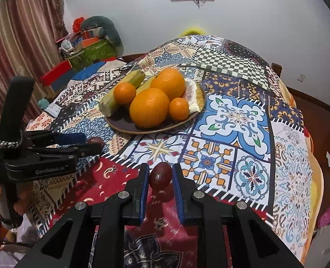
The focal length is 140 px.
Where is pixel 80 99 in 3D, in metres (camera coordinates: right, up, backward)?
(-0.218, 0.090, -0.312)

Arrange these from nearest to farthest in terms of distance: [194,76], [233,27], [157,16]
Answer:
1. [194,76]
2. [233,27]
3. [157,16]

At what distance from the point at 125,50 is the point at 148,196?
71.54 inches

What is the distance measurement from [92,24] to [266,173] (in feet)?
6.213

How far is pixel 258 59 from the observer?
0.401 meters

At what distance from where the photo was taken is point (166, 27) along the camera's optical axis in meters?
1.142

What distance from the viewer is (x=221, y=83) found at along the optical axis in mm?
282

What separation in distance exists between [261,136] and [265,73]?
0.338 meters

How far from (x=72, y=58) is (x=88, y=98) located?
1.531 metres

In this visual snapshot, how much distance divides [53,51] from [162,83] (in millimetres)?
1900

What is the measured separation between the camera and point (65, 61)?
2.730ft

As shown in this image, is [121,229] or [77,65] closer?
[121,229]

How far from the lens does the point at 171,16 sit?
1.023m

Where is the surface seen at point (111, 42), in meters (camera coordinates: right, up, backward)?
(-0.620, 1.094, -1.322)

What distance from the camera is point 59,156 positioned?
11.5 centimetres

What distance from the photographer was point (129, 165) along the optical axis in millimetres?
174

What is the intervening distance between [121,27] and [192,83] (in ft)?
5.307

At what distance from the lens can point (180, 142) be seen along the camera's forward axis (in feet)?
0.624

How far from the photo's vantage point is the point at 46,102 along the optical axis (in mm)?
1015

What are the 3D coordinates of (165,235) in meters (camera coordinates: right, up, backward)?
(0.002, -0.096, -0.108)

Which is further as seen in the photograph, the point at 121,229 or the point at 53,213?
the point at 53,213

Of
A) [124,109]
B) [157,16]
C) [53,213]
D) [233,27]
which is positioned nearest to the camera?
[53,213]

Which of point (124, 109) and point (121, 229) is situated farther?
point (124, 109)
